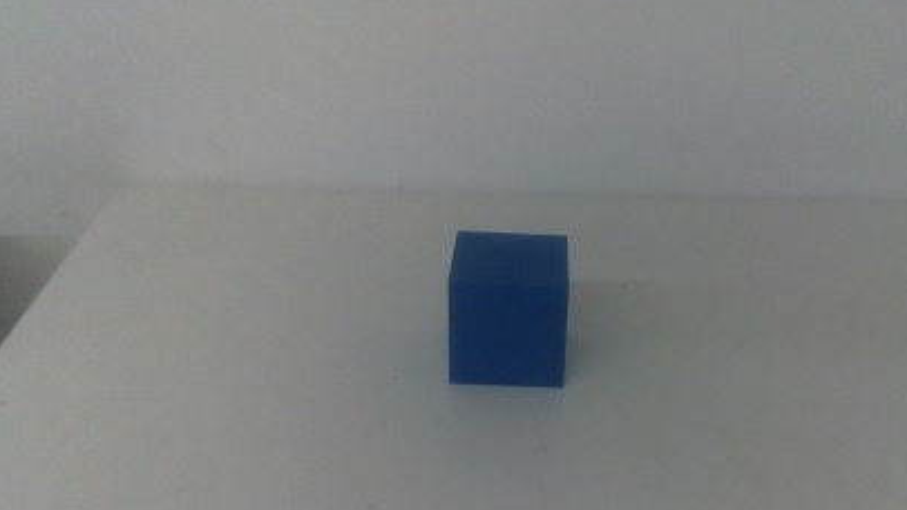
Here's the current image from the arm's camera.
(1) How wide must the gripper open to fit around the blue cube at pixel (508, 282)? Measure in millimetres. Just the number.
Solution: 48
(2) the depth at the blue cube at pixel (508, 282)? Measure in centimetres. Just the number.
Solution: 40.9
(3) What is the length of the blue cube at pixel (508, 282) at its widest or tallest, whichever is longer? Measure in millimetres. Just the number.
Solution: 67
